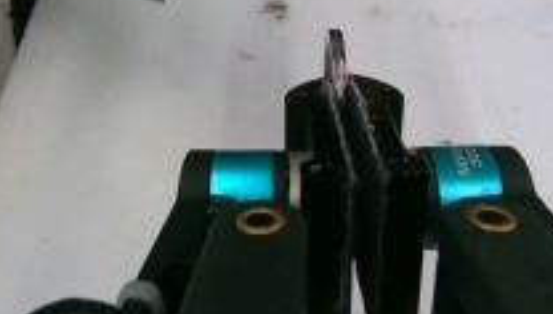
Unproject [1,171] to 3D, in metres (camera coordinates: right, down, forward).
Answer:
(-0.145, 0.007, 0.306)

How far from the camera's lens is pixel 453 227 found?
0.07 meters

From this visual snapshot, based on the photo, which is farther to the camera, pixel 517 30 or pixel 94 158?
pixel 517 30

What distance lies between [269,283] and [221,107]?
287 mm

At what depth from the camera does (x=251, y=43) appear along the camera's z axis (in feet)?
1.25

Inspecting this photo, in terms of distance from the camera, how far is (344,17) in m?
0.40

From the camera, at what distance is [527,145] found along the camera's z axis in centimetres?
33.5

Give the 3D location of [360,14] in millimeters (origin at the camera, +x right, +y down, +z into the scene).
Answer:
(60, -102, 406)

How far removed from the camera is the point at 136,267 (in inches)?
10.80

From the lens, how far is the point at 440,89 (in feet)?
1.19

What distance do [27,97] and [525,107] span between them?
0.988 ft

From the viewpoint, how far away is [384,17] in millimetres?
406

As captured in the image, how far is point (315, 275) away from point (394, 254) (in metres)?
0.01

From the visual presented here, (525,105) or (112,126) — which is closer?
(112,126)

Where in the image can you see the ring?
(333, 62)

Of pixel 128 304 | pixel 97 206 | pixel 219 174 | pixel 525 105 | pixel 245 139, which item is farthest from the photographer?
pixel 525 105

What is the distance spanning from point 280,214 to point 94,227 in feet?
0.77

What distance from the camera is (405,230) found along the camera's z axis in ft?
0.26
